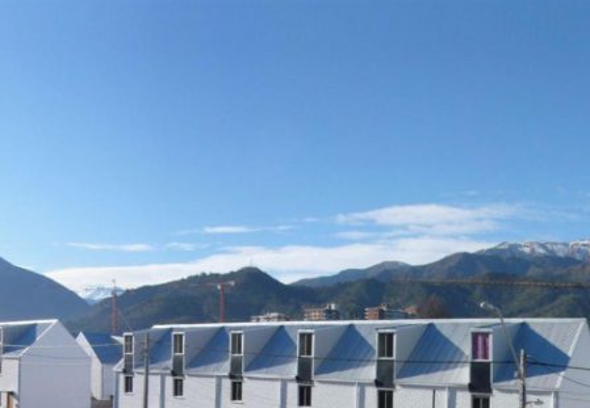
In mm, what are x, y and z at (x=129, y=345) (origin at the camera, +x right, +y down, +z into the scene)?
(-12500, 10919, 61398)

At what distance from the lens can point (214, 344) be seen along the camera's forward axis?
5555 centimetres

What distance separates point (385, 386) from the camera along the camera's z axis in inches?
1714

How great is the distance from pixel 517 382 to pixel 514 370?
116 centimetres

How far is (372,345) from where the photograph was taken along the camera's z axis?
152ft

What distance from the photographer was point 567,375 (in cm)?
3784

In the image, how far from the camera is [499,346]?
4041 centimetres

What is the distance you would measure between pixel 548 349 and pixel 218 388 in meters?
23.2

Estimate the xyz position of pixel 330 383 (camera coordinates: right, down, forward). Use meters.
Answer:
(2.09, 10.60, 46.45)

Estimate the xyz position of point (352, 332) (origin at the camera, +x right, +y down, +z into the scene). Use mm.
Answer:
(3518, 7868, 48189)

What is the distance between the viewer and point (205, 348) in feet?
184

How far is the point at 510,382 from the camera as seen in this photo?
3881 centimetres

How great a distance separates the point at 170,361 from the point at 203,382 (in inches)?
163

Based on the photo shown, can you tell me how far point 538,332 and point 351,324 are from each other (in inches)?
474

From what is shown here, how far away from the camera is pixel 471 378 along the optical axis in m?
40.1

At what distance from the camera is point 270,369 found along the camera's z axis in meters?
50.6
